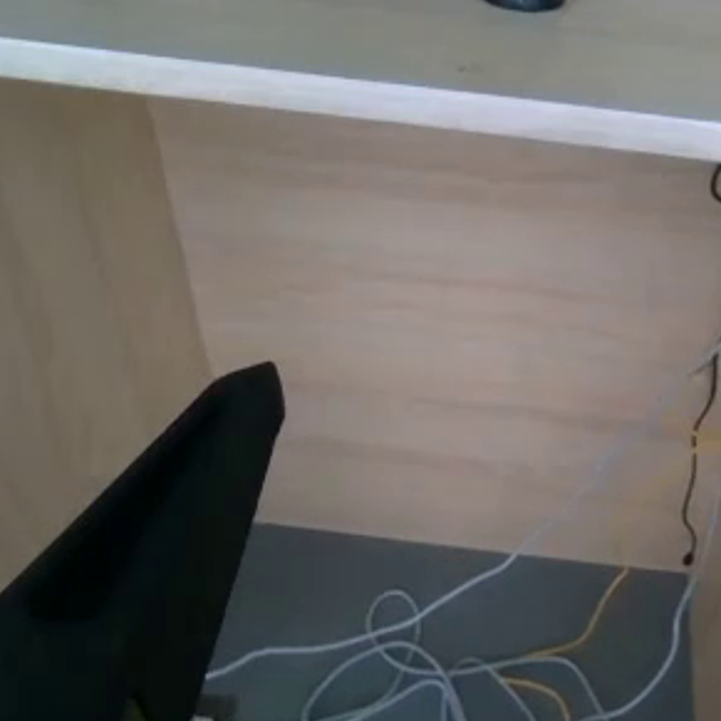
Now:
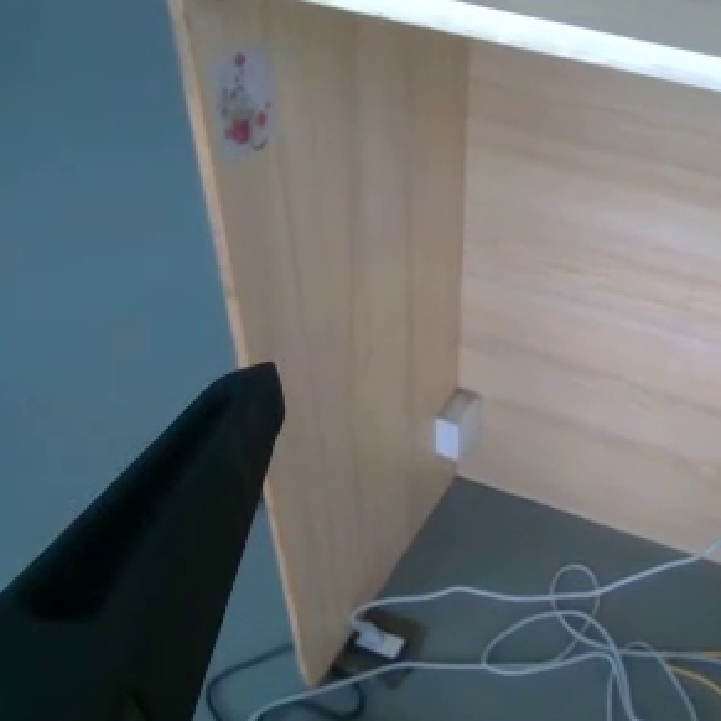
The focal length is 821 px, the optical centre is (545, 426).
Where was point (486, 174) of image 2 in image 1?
[193, 200]
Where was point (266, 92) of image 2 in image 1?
out of view
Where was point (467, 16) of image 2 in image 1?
[4, 53]
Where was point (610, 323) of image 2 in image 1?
[369, 339]
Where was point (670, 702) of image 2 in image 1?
[508, 715]
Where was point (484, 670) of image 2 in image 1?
out of view
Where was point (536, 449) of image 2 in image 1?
[325, 480]
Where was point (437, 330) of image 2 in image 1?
[177, 379]
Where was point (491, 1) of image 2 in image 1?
[36, 30]
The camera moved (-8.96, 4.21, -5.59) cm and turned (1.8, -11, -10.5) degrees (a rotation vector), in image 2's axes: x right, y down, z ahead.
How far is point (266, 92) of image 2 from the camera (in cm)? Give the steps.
Match in image 1: out of view, so can't triangulate
Depth ~ 63.5 cm
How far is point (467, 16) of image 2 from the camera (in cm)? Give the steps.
Match in image 1: (4, 53)
Lens distortion: small
With the camera's turn undone = (4, 53) rotated by (-1.8, 11, 10.5) degrees = (276, 46)
Parallax in x = 276 - 467 = -191 px
Pixels from centre = 276 - 545 = -269 px
Depth = (focal length * move right - pixels from centre * move ahead) / parallax = (821 * (-8.96) - (-269) * (-5.59)) / (-191) = (-7356.16 - 1503.71) / (-191) = -8859.87 / (-191) = 46.4 cm
